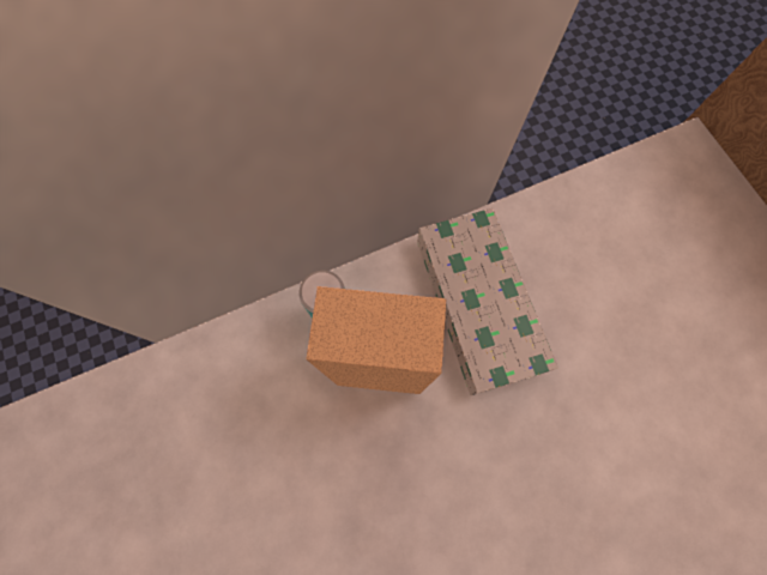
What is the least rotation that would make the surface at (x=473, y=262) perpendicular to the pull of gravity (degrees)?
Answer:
0 deg.
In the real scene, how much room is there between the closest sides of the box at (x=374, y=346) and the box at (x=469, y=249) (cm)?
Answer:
4.0 cm.
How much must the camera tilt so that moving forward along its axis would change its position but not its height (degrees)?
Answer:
73 deg.
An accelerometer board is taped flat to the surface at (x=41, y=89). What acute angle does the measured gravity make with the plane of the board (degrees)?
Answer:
0 deg.
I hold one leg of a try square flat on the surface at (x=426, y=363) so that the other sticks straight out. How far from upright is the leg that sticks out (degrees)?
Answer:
0 deg.
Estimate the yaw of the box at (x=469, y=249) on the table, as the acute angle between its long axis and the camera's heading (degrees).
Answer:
15 deg.
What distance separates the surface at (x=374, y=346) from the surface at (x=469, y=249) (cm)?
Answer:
29.0 cm.
